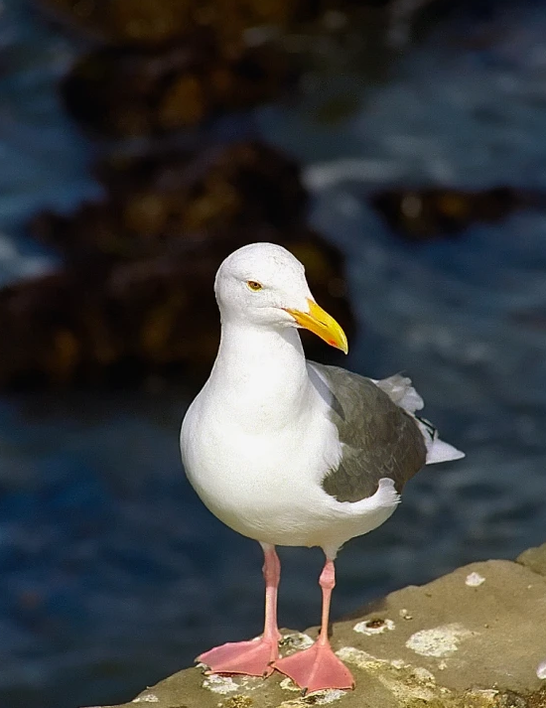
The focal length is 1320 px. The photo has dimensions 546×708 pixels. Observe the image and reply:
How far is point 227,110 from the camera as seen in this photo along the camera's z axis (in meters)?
16.4

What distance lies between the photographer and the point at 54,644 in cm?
890

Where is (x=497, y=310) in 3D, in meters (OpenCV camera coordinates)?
(2.19, -0.43, 12.84)

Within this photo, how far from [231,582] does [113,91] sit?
8.43 metres

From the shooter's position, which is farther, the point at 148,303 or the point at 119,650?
the point at 148,303

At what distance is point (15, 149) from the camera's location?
16.2m

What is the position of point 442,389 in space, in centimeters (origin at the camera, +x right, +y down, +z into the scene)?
(150, 32, 1172)

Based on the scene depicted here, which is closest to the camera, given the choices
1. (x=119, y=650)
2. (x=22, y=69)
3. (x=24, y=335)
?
(x=119, y=650)

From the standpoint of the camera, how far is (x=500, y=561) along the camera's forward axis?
621 centimetres

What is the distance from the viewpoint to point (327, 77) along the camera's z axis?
57.6ft

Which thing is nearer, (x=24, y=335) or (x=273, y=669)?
(x=273, y=669)

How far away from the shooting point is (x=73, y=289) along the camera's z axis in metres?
11.9

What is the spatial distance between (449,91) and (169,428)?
8.13m

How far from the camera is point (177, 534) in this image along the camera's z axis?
998 cm

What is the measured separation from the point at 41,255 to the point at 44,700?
5865mm

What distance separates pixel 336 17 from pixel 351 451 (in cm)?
1447

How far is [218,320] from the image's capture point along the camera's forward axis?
11532mm

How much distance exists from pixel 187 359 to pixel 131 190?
3268 millimetres

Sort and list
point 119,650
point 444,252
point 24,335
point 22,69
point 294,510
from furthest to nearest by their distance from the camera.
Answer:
point 22,69 → point 444,252 → point 24,335 → point 119,650 → point 294,510

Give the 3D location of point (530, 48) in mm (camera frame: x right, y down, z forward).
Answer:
(3554, -4219, 18207)

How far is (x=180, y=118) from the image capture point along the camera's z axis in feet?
52.9

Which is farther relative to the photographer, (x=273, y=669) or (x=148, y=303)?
(x=148, y=303)

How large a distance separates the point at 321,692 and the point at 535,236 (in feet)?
30.8
